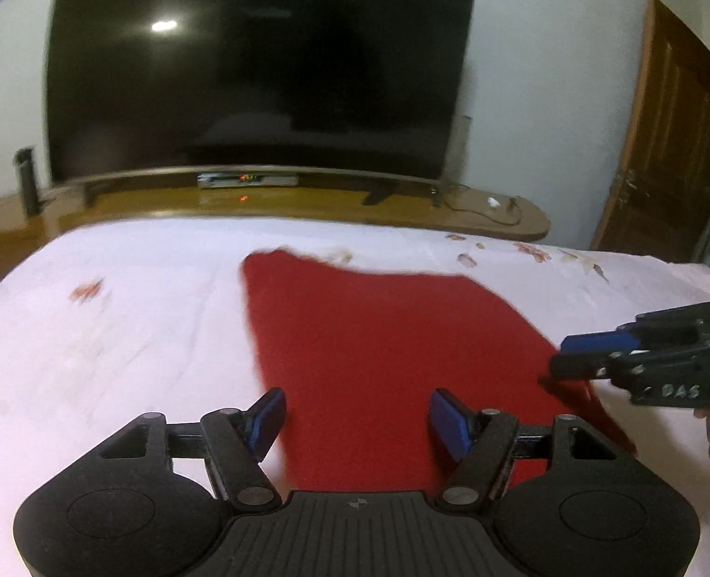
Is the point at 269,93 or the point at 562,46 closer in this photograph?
the point at 269,93

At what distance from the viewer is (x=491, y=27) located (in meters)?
0.914

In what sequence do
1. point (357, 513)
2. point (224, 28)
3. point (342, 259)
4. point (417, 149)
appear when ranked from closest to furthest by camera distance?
point (357, 513) < point (342, 259) < point (224, 28) < point (417, 149)

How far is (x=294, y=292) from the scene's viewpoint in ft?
0.849

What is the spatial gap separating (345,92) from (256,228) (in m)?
0.530

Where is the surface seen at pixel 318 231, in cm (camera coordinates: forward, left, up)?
(48.1, 5.0, 7.9)

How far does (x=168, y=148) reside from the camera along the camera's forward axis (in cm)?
77.3

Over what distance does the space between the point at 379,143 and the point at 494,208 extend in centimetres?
46.1

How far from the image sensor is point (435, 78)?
787 millimetres

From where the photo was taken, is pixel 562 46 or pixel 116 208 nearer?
pixel 116 208

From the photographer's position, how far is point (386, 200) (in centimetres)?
93.7

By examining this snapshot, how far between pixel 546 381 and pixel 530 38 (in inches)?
52.18

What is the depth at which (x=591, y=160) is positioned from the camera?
48.75 inches

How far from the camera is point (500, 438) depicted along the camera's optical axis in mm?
84

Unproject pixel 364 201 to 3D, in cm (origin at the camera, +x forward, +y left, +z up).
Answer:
(88.3, -2.4, 22.0)

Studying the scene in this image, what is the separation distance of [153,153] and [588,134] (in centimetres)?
159.5

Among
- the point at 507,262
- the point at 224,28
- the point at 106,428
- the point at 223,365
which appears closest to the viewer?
the point at 106,428

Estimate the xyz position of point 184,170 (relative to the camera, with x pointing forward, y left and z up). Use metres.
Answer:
(0.815, 0.441, 0.313)

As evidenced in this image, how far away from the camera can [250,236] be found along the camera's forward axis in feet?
1.430

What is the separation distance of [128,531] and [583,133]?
5.459 feet

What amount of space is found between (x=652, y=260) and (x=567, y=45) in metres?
0.884

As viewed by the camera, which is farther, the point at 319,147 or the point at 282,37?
the point at 319,147

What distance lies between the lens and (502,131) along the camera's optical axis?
1.146m
